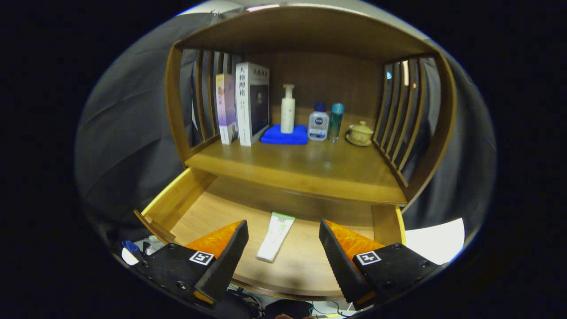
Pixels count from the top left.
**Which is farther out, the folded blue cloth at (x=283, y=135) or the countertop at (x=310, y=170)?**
It would be the folded blue cloth.

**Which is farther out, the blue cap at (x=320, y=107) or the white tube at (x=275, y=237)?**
It would be the blue cap.

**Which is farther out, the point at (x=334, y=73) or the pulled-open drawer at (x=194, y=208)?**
It would be the point at (x=334, y=73).

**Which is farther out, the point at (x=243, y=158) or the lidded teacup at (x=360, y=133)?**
It would be the lidded teacup at (x=360, y=133).

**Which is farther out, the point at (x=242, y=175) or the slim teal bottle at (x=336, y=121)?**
It would be the slim teal bottle at (x=336, y=121).

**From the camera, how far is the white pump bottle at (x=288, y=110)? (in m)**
0.406 m or so.

